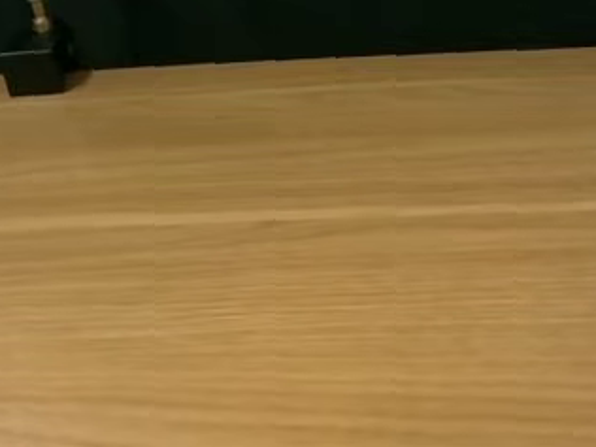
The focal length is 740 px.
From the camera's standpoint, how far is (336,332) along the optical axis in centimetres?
33.3

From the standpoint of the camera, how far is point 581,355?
0.314 m

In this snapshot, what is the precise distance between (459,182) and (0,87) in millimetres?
381

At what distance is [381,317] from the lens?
1.114ft

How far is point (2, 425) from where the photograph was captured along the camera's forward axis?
0.293 metres

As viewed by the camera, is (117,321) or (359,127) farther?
(359,127)

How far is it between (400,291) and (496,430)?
0.093 m

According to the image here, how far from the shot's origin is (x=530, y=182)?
0.436m

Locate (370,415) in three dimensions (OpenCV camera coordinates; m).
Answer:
(0.029, 0.077, 0.290)

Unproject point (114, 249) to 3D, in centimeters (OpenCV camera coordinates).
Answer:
(-10.0, 1.5, 39.7)

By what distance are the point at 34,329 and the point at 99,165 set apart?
16.2cm

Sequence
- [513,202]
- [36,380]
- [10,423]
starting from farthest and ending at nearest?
[513,202], [36,380], [10,423]

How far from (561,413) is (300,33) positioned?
50.9 centimetres

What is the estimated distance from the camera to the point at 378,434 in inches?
11.09

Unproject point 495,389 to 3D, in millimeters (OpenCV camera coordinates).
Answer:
(81, 68, 299)

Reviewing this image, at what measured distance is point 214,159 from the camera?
47.6 cm

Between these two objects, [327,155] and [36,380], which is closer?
[36,380]

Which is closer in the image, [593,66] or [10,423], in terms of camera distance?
[10,423]

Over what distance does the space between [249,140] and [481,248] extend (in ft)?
0.601

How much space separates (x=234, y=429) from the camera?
0.286 m

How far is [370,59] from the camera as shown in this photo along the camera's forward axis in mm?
604

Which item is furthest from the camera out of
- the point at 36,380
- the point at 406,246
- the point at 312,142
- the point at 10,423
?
the point at 312,142
